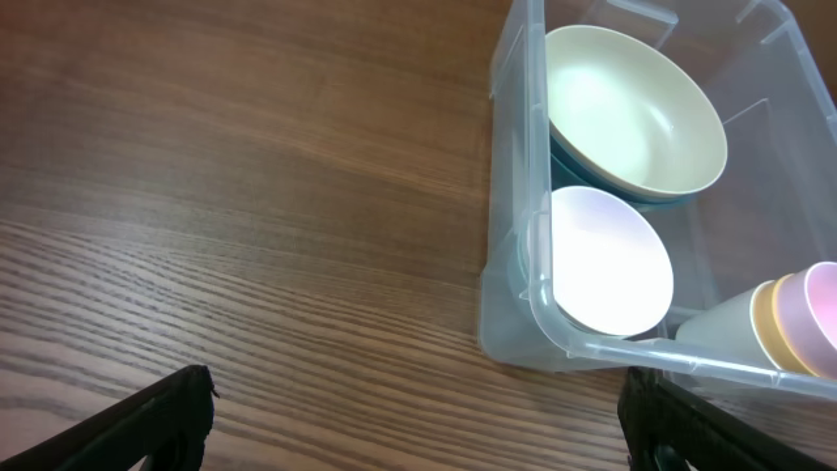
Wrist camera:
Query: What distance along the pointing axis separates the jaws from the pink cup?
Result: 0.157 m
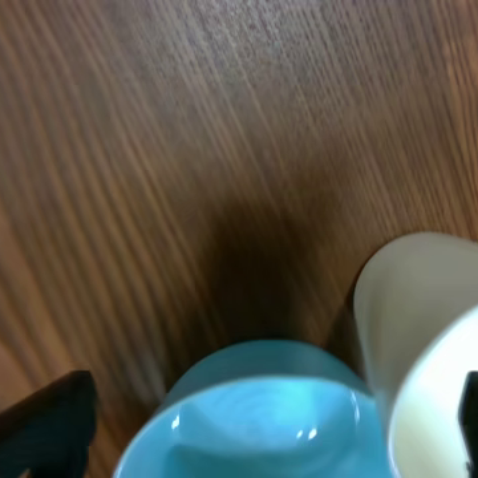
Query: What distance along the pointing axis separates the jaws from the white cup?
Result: 0.016 m
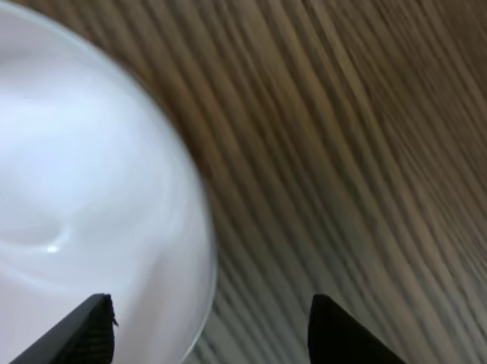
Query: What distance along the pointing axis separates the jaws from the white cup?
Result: 0.058 m
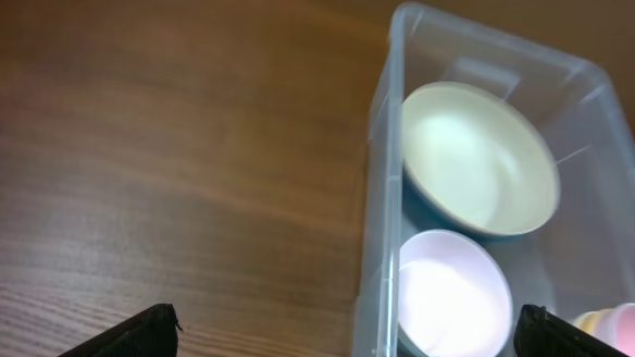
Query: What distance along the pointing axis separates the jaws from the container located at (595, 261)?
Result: 0.246 m
